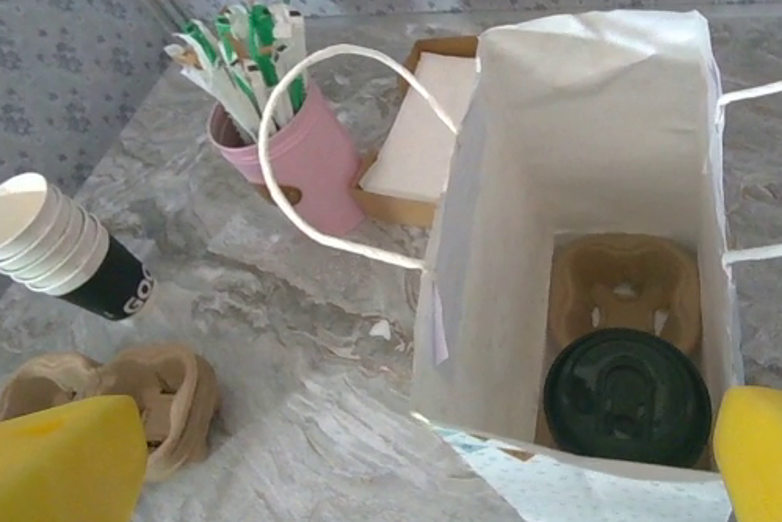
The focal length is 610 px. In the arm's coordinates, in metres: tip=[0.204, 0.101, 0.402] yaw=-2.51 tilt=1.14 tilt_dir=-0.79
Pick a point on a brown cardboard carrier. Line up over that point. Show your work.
Brown cardboard carrier: at (627, 282)
Going straight down, the gripper lands: below the picture
Offset right in the picture ≈ 0.046 m
Offset up in the picture ≈ 0.219 m
Picture right, in the arm's axes = (cos(yaw), sin(yaw)) = (cos(-2.51), sin(-2.51)) = (-0.807, -0.590)
Picture up, in the arm's axes = (-sin(yaw), cos(yaw)) = (0.590, -0.807)
Move = offset right × picture right + offset up × picture up = 0.046 × (-0.807, -0.590) + 0.219 × (0.590, -0.807) = (0.092, -0.204) m
Goal = tip + move = (0.204, 0.101) + (0.092, -0.204) = (0.296, -0.103) m
Distance to move = √(0.092² + (-0.204)²) = 0.224 m
Lined up already (within 0.02 m)? 0.224 ≥ 0.02, so no
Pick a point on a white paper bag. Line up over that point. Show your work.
White paper bag: at (594, 110)
Going straight down, the gripper lands: below the picture
Offset right in the picture ≈ 0.045 m
Offset up in the picture ≈ 0.236 m
Picture right, in the arm's axes = (cos(yaw), sin(yaw)) = (cos(-2.51), sin(-2.51)) = (-0.807, -0.590)
Picture up, in the arm's axes = (-sin(yaw), cos(yaw)) = (0.590, -0.807)
Move = offset right × picture right + offset up × picture up = 0.045 × (-0.807, -0.590) + 0.236 × (0.590, -0.807) = (0.103, -0.217) m
Goal = tip + move = (0.204, 0.101) + (0.103, -0.217) = (0.307, -0.116) m
Distance to move = √(0.103² + (-0.217)²) = 0.240 m
Lined up already (within 0.02 m)? 0.240 ≥ 0.02, so no
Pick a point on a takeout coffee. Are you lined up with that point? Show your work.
Takeout coffee: at (627, 395)
Going straight down, the gripper lands: below the picture
Offset right in the picture ≈ 0.028 m
Offset up in the picture ≈ 0.087 m
Picture right, in the arm's axes = (cos(yaw), sin(yaw)) = (cos(-2.51), sin(-2.51)) = (-0.807, -0.590)
Picture up, in the arm's axes = (-sin(yaw), cos(yaw)) = (0.590, -0.807)
Move = offset right × picture right + offset up × picture up = 0.028 × (-0.807, -0.590) + 0.087 × (0.590, -0.807) = (0.029, -0.087) m
Goal = tip + move = (0.204, 0.101) + (0.029, -0.087) = (0.233, 0.014) m
Distance to move = √(0.029² + (-0.087)²) = 0.092 m
Lined up (within 0.02 m)? 0.092 ≥ 0.02, so no
